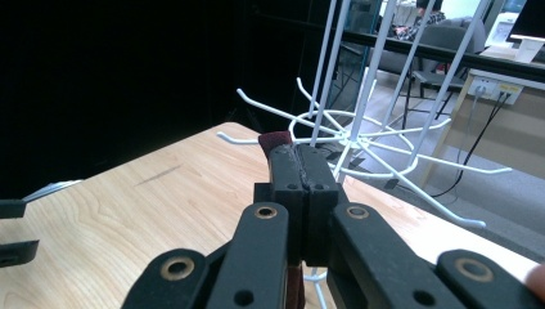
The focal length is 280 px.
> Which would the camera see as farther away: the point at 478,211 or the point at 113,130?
point at 478,211
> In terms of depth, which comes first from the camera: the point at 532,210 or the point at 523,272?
point at 523,272
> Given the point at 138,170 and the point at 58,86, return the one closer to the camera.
point at 138,170
